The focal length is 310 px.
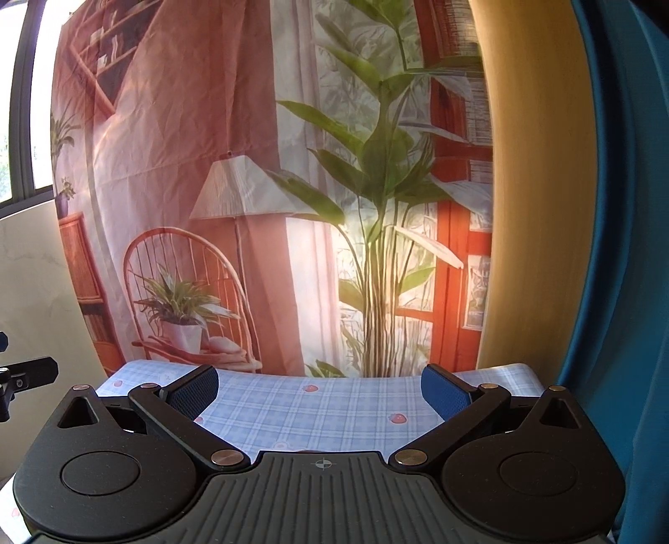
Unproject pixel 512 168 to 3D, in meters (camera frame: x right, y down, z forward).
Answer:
(0.367, -0.243, 0.498)

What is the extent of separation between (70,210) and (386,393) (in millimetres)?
1084

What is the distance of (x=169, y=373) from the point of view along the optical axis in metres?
0.669

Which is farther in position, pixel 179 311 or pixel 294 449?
pixel 179 311

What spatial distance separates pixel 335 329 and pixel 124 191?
649 millimetres

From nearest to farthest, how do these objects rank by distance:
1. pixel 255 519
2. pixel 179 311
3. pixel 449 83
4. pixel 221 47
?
pixel 255 519 → pixel 449 83 → pixel 221 47 → pixel 179 311

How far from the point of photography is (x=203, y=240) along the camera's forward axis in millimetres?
662

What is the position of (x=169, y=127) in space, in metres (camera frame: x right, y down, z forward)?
(-0.351, -0.375, 0.576)

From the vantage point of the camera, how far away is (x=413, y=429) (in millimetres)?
463

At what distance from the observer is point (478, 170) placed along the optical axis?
0.481m

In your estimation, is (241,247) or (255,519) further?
(241,247)

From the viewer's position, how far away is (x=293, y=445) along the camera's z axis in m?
0.458

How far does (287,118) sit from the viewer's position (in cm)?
52.0

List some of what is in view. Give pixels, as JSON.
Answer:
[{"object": "teal curtain", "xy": [619, 251]}]

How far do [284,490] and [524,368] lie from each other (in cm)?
67.2

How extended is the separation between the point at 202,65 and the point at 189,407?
0.692 metres

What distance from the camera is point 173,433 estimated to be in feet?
0.209

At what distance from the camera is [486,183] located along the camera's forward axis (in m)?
0.486
